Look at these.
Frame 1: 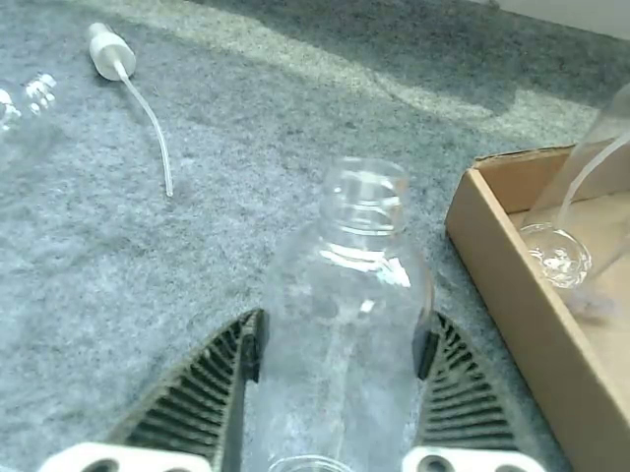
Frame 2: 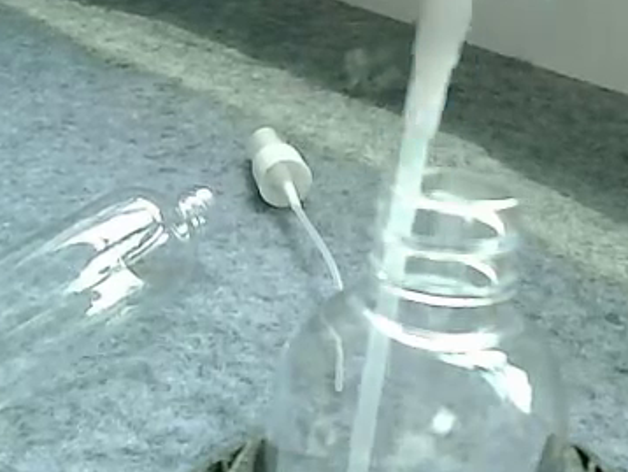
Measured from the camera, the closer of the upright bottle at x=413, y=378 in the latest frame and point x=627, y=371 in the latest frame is the upright bottle at x=413, y=378 in the latest frame.
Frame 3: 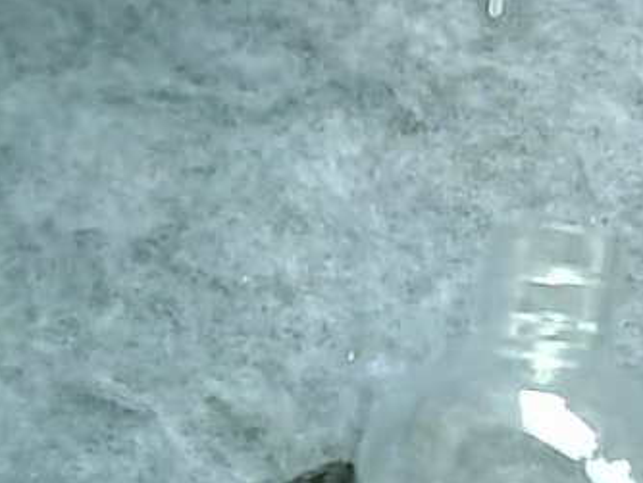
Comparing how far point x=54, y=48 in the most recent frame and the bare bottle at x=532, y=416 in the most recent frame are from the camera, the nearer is the bare bottle at x=532, y=416 in the most recent frame.
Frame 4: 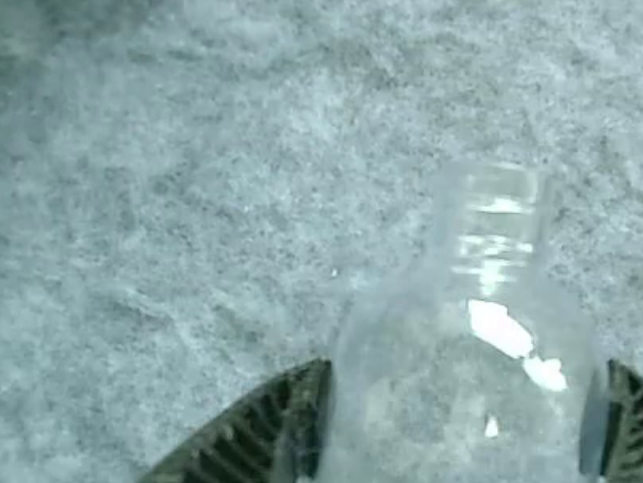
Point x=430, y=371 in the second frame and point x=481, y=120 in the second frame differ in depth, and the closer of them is point x=430, y=371 in the second frame.
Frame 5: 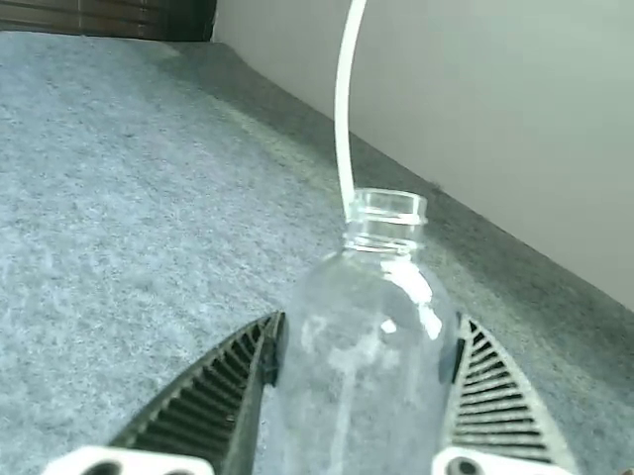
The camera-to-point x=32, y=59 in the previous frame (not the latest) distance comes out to 7 inches.
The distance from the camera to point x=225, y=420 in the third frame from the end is 6 inches.
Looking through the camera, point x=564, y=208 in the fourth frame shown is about 7 inches away.
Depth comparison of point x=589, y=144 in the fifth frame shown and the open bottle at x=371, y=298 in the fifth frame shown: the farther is point x=589, y=144 in the fifth frame shown.
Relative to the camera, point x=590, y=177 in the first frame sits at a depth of 8 inches.
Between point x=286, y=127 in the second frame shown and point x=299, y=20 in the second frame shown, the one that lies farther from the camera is point x=299, y=20 in the second frame shown.
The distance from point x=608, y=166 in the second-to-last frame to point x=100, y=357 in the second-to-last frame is 5 inches.
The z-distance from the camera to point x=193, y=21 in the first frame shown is 12 inches.
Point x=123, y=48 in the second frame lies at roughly 18 inches from the camera.
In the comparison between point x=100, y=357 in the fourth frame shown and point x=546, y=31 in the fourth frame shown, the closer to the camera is point x=100, y=357 in the fourth frame shown.
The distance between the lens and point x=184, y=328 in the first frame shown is 7 inches.
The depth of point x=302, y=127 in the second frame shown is 16 inches.
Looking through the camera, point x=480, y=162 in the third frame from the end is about 7 inches away.
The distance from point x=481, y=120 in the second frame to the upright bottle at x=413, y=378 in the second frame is 12 inches.
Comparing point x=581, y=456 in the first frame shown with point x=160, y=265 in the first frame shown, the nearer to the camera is point x=581, y=456 in the first frame shown.
